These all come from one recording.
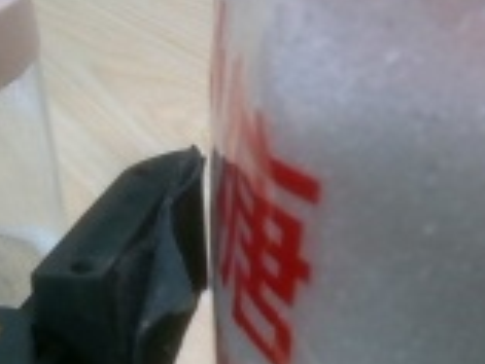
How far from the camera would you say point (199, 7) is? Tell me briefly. Looks like 0.449 meters.
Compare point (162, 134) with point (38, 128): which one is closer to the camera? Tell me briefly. That would be point (38, 128).
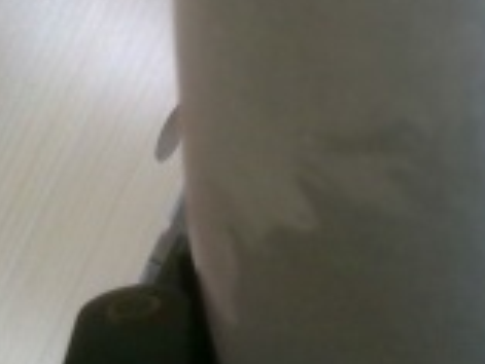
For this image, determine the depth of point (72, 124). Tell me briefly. It's about 0.367 meters away.
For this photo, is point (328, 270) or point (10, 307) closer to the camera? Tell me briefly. point (328, 270)
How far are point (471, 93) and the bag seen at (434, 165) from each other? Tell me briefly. About 0.007 meters.
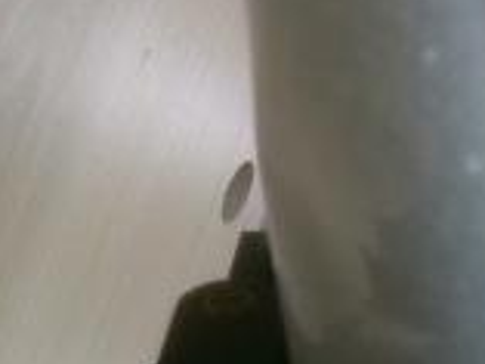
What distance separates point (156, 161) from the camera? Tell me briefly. Roughly 0.387 meters from the viewpoint.
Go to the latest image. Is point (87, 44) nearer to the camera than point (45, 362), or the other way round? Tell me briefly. That's point (87, 44).
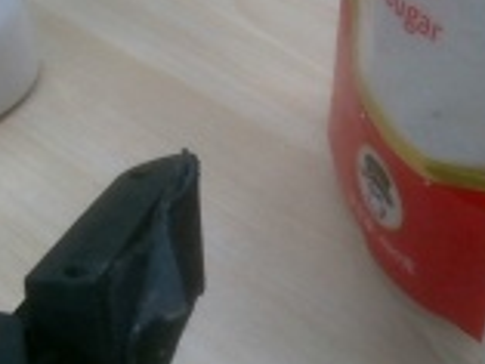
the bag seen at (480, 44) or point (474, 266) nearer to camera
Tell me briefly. Pretty sure it's the bag seen at (480, 44).
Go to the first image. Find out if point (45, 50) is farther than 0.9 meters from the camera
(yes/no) no
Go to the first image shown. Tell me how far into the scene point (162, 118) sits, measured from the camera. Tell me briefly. Its depth is about 0.313 meters.
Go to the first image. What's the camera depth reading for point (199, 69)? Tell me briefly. Close to 0.362 meters.
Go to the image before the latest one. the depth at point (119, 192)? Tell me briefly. Maybe 0.361 meters.
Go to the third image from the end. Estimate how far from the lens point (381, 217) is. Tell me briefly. The depth is 0.063 meters.
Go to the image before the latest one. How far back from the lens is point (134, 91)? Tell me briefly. It's roughly 0.341 meters from the lens.
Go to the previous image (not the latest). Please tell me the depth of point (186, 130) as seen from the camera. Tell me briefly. Somewhere near 0.409 meters.
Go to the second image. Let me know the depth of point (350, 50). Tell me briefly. About 0.062 meters.
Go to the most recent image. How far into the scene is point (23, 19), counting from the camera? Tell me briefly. I'd say 0.247 meters.
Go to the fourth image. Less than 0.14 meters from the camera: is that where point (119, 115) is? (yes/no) no
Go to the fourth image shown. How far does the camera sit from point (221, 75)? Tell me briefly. Looks like 0.263 meters.
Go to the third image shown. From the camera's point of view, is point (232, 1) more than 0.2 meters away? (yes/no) yes
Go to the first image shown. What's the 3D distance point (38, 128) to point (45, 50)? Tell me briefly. Roughly 0.224 meters in a straight line.
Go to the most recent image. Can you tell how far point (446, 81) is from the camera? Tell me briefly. About 0.125 meters.
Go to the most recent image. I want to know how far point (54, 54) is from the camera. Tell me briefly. The camera is 0.278 meters from point (54, 54).
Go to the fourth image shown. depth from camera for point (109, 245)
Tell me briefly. Maybe 0.076 meters.
